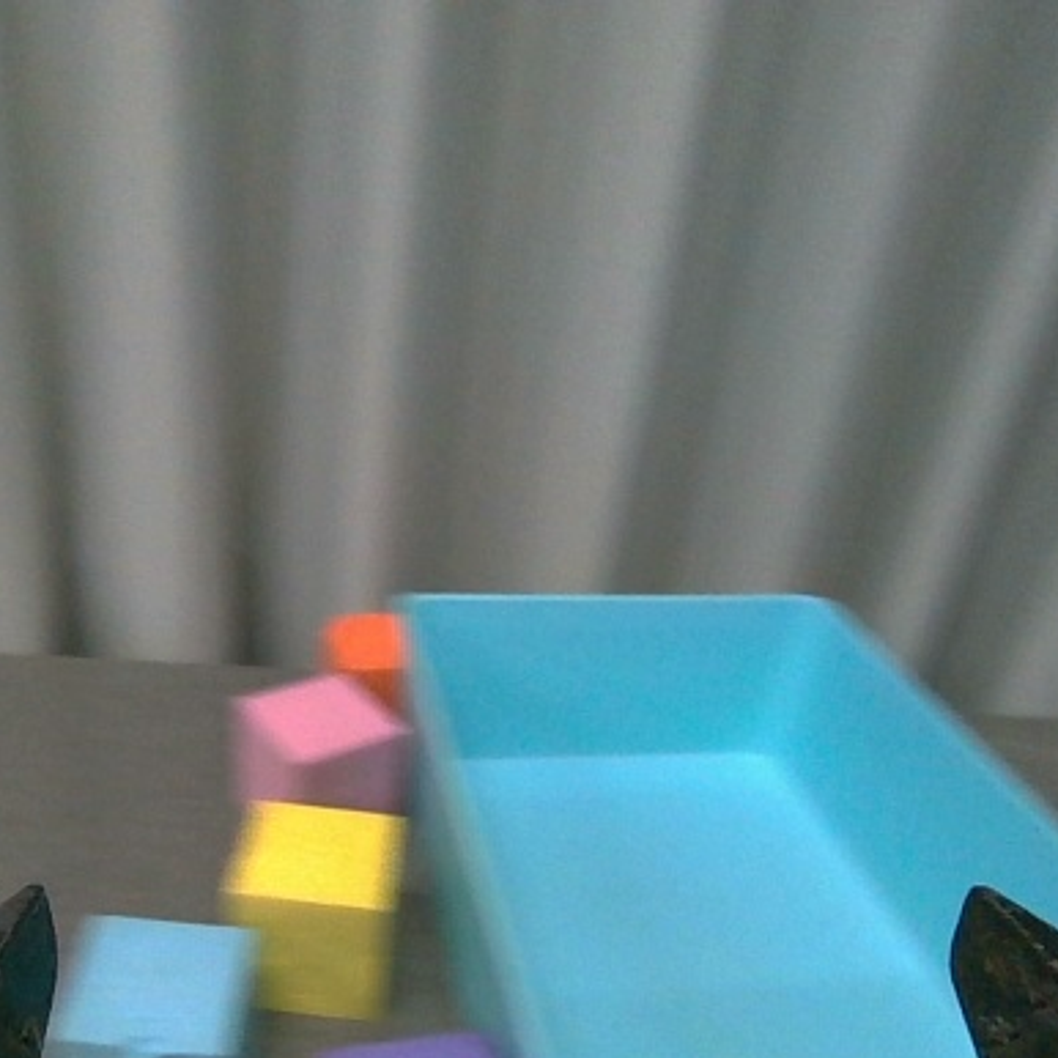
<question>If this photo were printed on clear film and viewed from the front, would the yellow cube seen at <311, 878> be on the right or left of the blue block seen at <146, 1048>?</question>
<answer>right</answer>
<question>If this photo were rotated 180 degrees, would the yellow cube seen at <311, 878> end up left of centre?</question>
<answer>no</answer>
